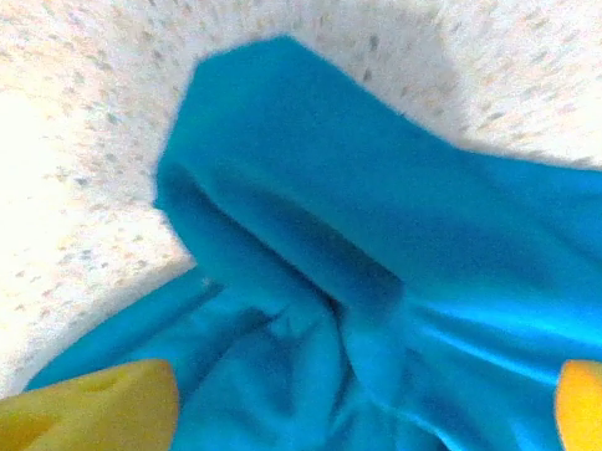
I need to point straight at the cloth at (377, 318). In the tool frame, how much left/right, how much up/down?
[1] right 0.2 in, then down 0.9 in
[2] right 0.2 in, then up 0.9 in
[1]
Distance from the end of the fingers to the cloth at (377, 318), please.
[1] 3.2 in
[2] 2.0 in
[2]
